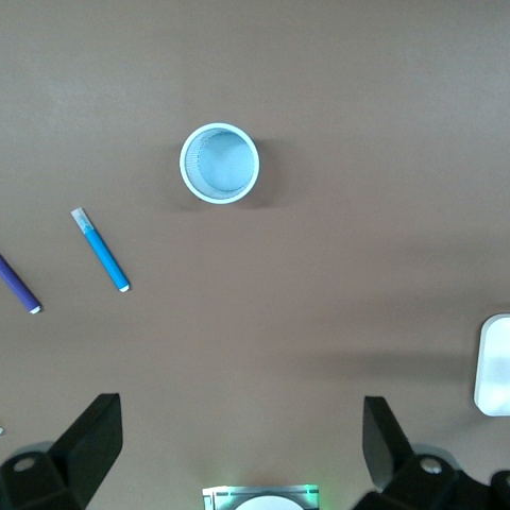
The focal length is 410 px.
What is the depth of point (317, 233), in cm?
58.6
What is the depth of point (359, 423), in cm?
66.3
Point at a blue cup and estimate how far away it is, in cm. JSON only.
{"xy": [221, 162], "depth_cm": 55.6}
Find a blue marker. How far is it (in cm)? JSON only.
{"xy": [101, 251], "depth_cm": 58.1}
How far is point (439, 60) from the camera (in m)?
0.530
